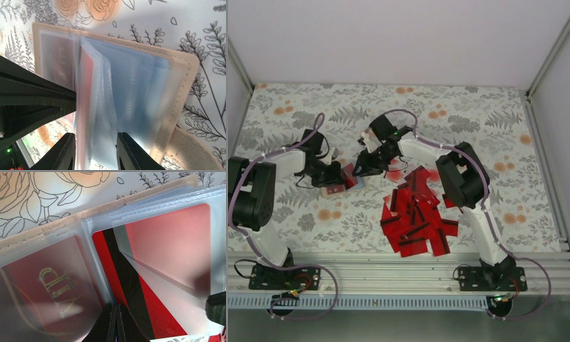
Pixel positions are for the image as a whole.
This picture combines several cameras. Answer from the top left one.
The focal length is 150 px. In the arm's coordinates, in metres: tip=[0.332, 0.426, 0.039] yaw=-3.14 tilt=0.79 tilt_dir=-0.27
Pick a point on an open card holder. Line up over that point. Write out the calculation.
Open card holder: at (184, 78)
Spot straight below the gripper: (118, 128)
Gap right in the image ≈ 0.037 m
Gap up in the image ≈ 0.041 m
Image right, in the arm's axes = (cos(yaw), sin(yaw)) = (cos(-3.14), sin(-3.14)) = (-1.000, -0.002)
Image up, in the arm's axes = (-sin(yaw), cos(yaw)) = (0.002, -1.000)
Move = gap right × image right + gap up × image up = 0.037 × (-1.000, -0.002) + 0.041 × (0.002, -1.000) = (-0.037, -0.041) m
Goal = tip + move = (0.332, 0.426) + (-0.037, -0.041) = (0.295, 0.385) m
Distance to move = √((-0.037)² + (-0.041)²) = 0.055 m
Lined up to begin with (within 0.02 m)? 0.055 ≥ 0.02, so no
